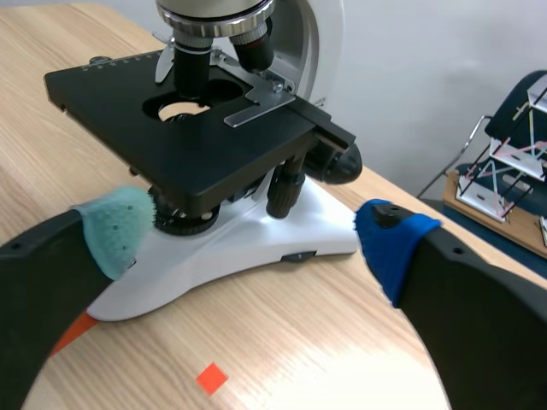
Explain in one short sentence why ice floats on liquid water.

Ice floats because it is less dense than liquid water.

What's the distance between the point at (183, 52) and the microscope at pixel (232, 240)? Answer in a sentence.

A string stretched from the point at (183, 52) to the microscope at pixel (232, 240) would measure 16.9 cm.

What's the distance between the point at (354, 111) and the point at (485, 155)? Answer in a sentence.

A string stretched from the point at (354, 111) to the point at (485, 155) would measure 51.0 cm.

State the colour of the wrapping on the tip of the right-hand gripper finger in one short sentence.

The wrapping on the right-hand fingertip is blue.

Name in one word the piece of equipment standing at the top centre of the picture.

Microscope

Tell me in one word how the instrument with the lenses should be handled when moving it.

Gently

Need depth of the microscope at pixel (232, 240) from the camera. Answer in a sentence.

The camera is separated from the microscope at pixel (232, 240) by 30.9 cm.

